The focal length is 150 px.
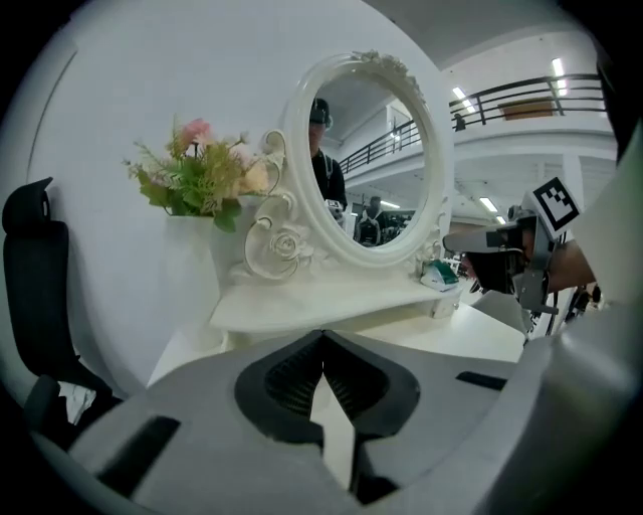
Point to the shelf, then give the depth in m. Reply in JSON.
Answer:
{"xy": [331, 301], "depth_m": 0.301}

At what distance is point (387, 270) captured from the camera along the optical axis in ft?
1.434

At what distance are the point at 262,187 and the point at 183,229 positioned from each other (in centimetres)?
13.4

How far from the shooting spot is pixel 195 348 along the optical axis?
0.677 ft

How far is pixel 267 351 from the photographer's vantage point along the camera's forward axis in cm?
6.9

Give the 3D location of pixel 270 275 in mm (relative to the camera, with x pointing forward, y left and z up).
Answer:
(321, 111, -40)

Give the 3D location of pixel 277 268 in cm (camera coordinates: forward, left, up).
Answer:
(31.9, 9.4, -2.4)

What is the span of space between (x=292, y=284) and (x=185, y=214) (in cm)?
25.0

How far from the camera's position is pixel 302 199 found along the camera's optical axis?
0.296m

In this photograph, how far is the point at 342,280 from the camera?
0.390 meters

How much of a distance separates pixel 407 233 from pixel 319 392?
0.493 m

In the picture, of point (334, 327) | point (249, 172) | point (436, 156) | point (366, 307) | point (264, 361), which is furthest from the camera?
point (436, 156)

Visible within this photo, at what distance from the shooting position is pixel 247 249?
0.945ft

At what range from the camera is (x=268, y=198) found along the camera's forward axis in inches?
10.92

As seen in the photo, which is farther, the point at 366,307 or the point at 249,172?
the point at 366,307

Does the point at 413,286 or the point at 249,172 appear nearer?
the point at 249,172

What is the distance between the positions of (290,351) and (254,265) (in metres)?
0.263

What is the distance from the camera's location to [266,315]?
22.8 cm
